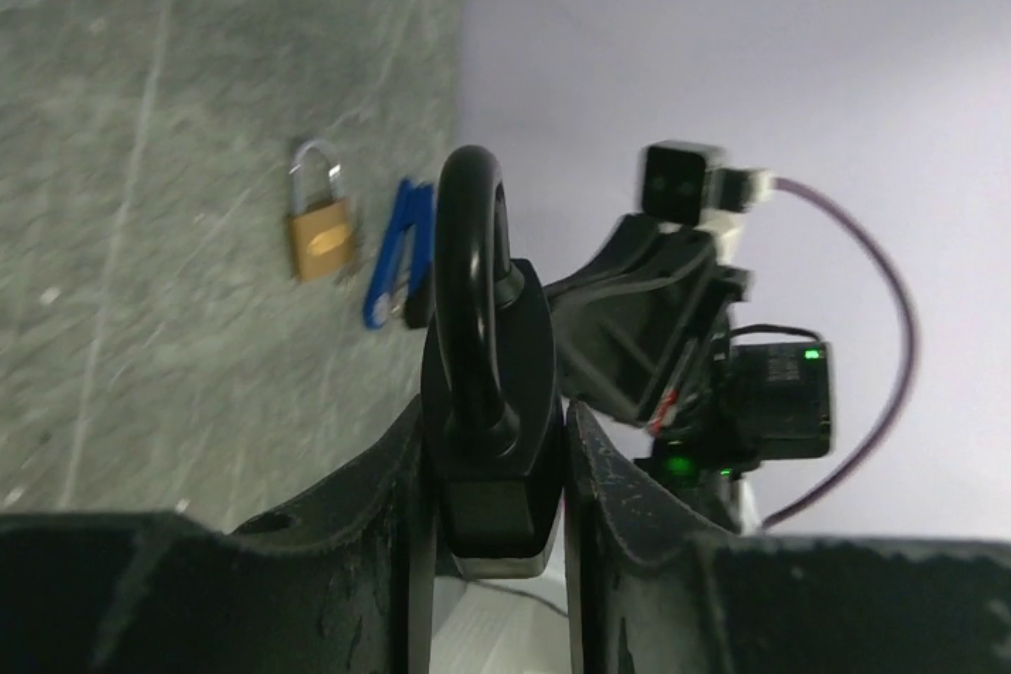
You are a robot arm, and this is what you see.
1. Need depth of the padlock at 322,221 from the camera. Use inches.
18.1 inches.
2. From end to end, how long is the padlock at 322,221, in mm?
99 millimetres.
